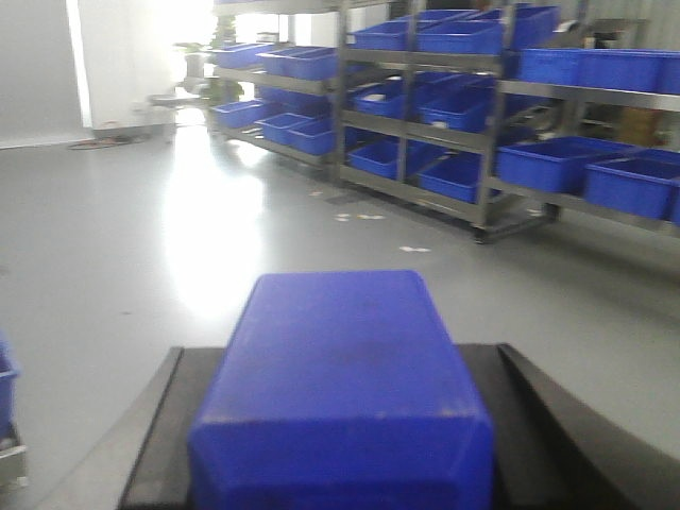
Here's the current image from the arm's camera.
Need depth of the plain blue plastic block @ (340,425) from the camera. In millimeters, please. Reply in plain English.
Around 73 mm.

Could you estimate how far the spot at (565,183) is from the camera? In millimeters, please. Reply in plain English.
2167 mm from the camera.

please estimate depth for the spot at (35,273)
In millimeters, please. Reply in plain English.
Approximately 2353 mm.

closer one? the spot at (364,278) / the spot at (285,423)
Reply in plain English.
The spot at (285,423), by the look of it.

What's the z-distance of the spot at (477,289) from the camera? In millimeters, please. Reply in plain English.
Its depth is about 2284 mm.

